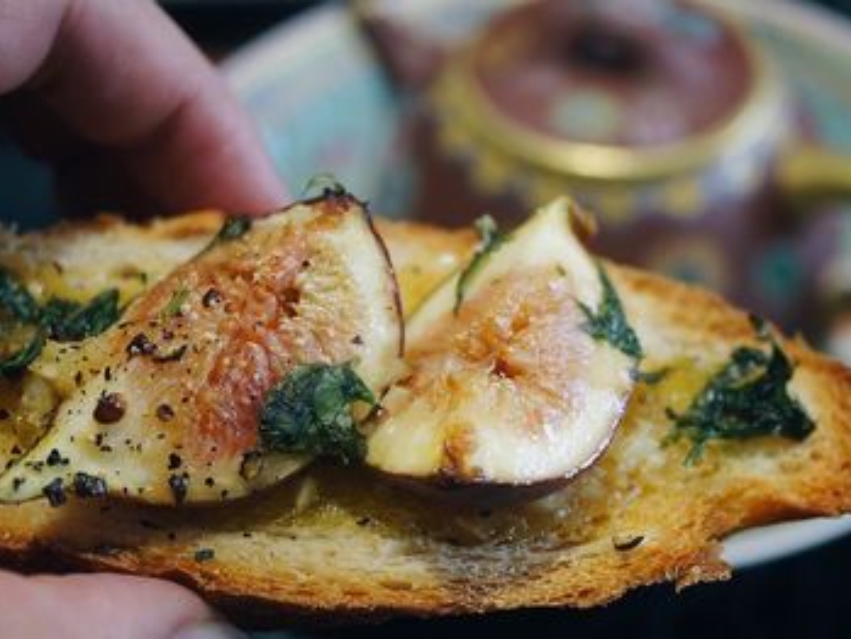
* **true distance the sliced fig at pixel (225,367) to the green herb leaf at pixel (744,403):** 2.2in.
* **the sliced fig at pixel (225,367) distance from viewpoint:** 8.9in.
